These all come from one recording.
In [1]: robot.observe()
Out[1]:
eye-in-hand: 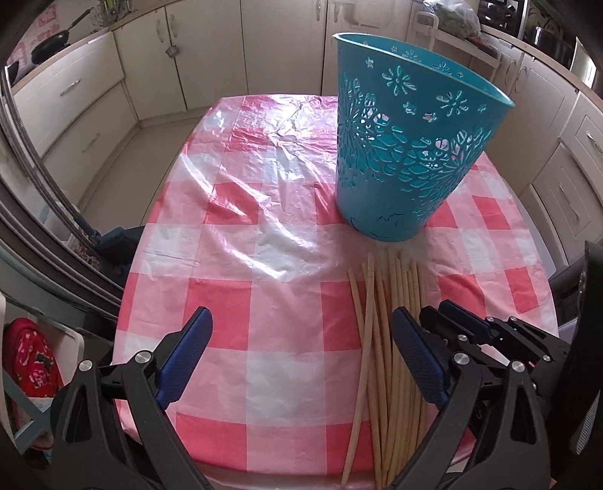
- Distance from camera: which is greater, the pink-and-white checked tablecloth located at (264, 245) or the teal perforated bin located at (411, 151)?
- The pink-and-white checked tablecloth
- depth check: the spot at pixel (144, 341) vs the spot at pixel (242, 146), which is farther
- The spot at pixel (242, 146)
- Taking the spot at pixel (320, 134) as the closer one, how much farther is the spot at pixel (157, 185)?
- 540 millimeters
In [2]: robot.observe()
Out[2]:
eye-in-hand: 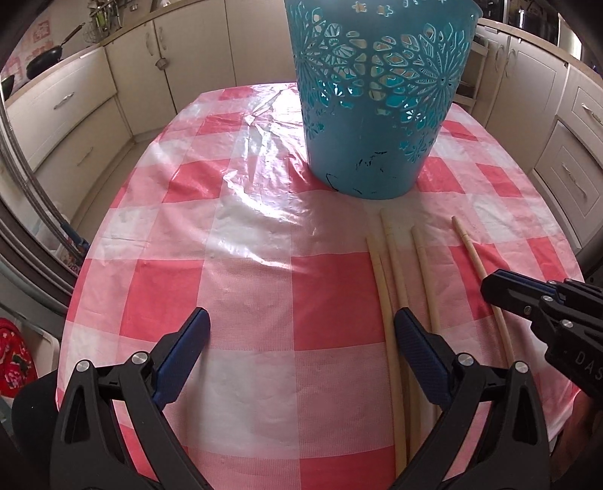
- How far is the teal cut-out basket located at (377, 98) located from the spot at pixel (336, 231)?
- 86 millimeters
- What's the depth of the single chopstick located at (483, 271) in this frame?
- 123 millimeters
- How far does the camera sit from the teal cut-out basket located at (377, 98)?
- 99 millimeters
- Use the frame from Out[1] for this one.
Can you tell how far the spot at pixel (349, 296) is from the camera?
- 178 millimeters
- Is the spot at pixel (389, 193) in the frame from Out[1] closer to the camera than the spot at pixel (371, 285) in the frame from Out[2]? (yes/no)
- No
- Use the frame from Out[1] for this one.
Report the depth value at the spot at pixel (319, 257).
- 197 millimeters
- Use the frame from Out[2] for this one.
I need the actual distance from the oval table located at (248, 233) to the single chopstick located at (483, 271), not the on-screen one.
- 164 millimeters
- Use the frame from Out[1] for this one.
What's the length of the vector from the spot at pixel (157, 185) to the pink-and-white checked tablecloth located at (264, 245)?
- 894 millimeters
